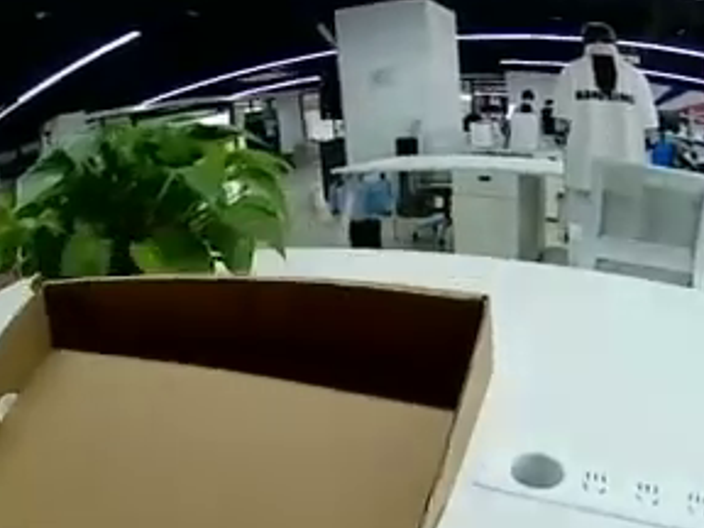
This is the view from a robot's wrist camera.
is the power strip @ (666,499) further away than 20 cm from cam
yes
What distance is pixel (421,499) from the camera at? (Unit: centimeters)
16.9 cm
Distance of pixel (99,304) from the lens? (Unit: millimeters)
287 mm
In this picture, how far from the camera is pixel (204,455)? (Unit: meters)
0.207 m
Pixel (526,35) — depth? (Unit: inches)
226.5 in
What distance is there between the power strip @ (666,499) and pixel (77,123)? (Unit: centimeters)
701.6 cm
